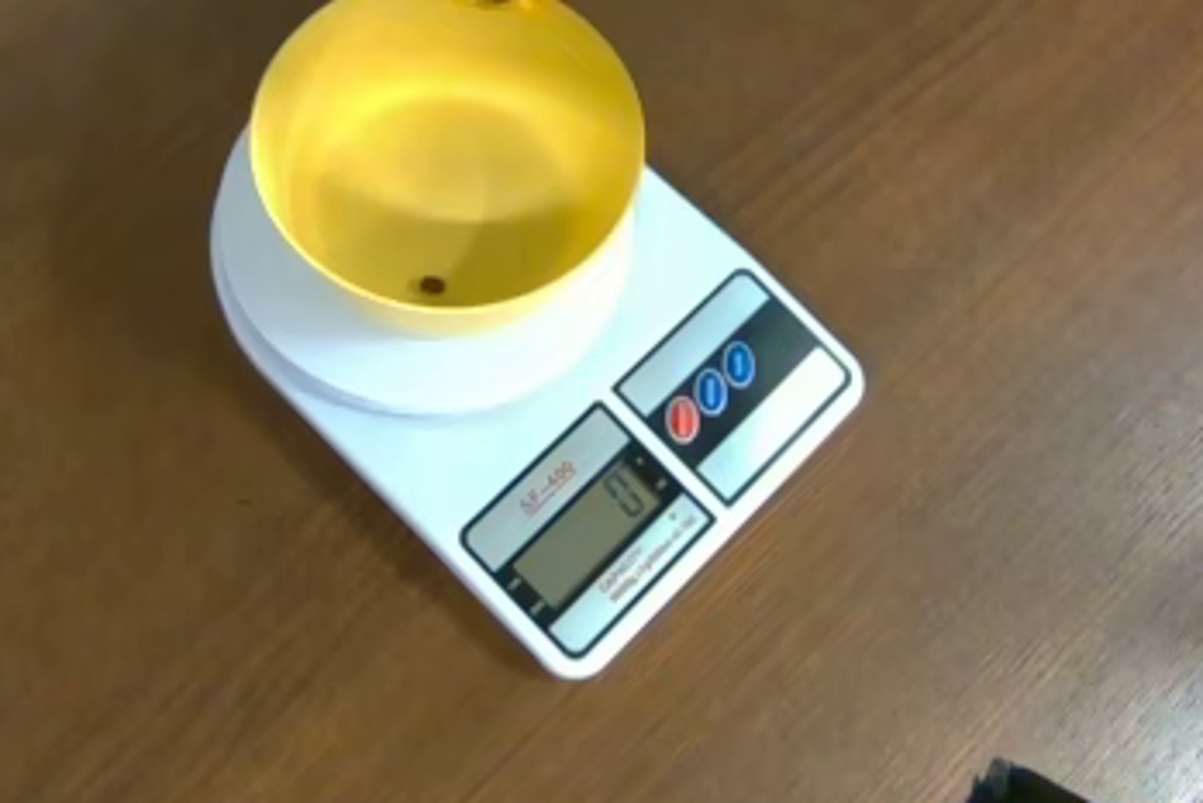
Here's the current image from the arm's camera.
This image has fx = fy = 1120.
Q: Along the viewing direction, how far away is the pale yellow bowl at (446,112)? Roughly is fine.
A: about 0.39m
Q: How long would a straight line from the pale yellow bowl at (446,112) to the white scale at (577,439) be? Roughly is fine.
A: about 0.12m
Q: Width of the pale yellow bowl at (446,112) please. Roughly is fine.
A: about 0.12m
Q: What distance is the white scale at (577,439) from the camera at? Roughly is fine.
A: about 0.37m
